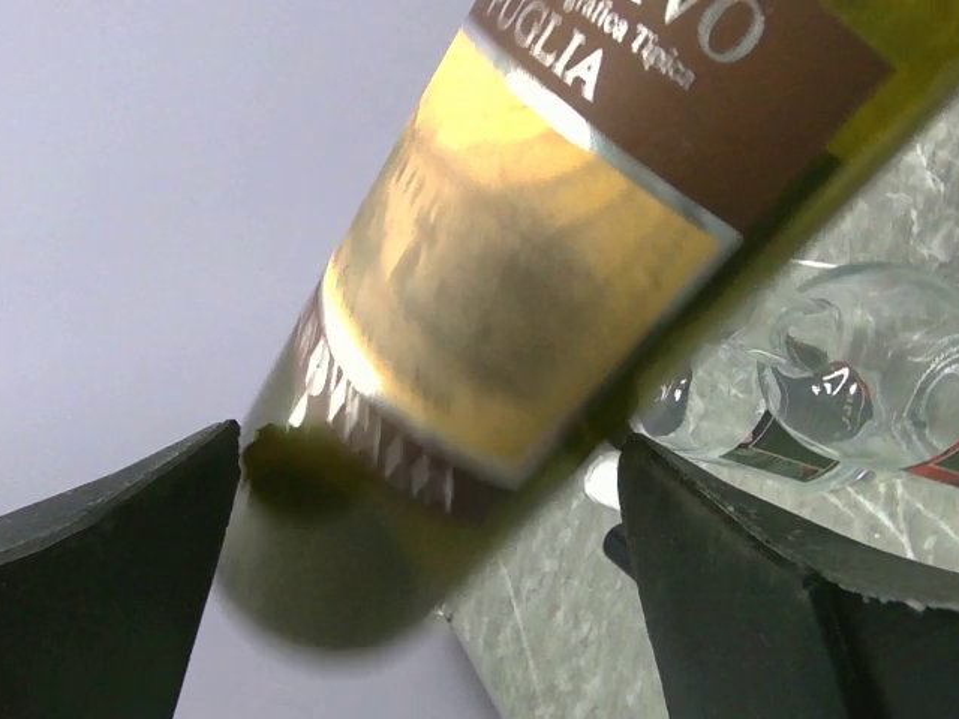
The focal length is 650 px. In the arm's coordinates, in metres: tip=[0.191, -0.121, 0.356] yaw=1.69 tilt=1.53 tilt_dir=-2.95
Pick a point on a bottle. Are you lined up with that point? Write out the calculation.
Bottle: at (949, 390)
Where the gripper would land if it went straight down: (428, 439)
Error right in the image ~ 0.029 m
Error up in the image ~ 0.067 m
Image right, in the arm's axes = (cos(yaw), sin(yaw)) = (cos(1.69), sin(1.69)) = (-0.119, 0.993)
Image up, in the arm's axes = (-sin(yaw), cos(yaw)) = (-0.993, -0.119)
Move = error right * image right + error up * image up = 0.029 * (-0.119, 0.993) + 0.067 * (-0.993, -0.119) = (-0.070, 0.021) m
Target = tip + move = (0.191, -0.121) + (-0.070, 0.021) = (0.121, -0.100) m
Distance to move = sqrt((-0.070)**2 + 0.021**2) = 0.073 m
Lined up (within 0.02 m)? 0.073 >= 0.02, so no
